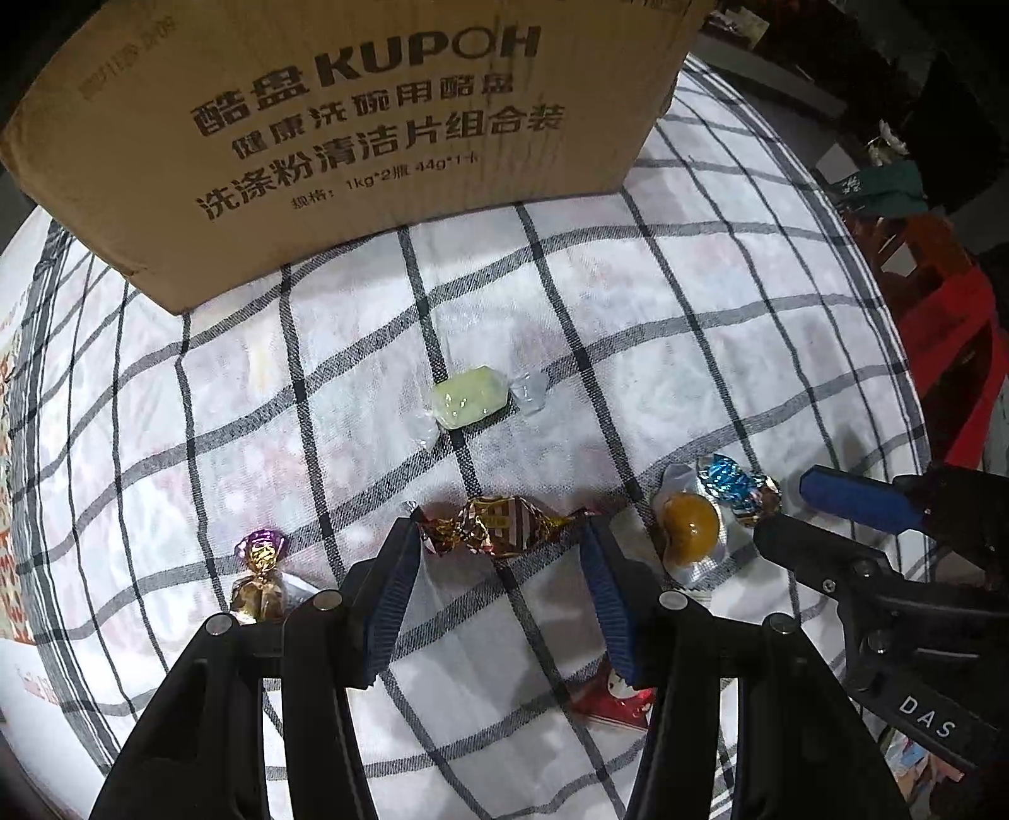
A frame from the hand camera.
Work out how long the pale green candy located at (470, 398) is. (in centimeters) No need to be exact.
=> 3cm
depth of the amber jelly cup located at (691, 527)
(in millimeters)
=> 129mm
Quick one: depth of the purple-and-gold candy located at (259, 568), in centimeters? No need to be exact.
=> 12cm
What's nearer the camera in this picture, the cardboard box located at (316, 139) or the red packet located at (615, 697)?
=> The cardboard box
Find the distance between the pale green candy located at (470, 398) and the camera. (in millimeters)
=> 133mm
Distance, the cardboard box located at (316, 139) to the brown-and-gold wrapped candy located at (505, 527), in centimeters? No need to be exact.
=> 14cm
